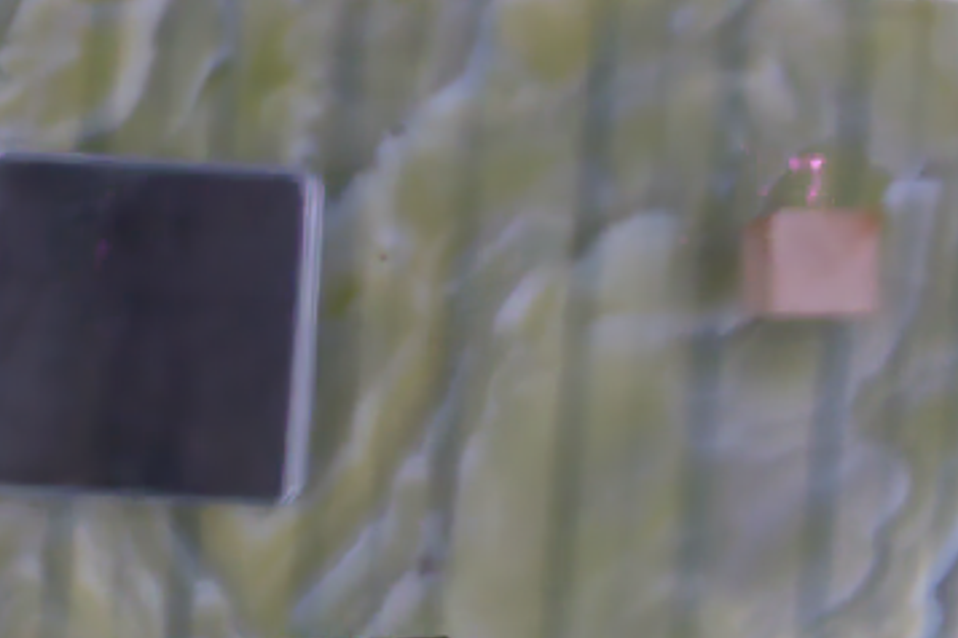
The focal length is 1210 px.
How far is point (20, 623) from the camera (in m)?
0.392
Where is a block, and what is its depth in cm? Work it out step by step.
Position in the image: (809, 250)
Endpoints: (811, 210), (811, 317)
Span in pixels = 317 - 210 = 107 px
Actual span ≈ 3.2 cm
Distance = focal length * actual span / span in pixels = 1210 * 3.2 / 107 = 36.2 cm
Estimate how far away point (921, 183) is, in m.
0.387
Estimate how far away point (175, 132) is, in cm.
39.0
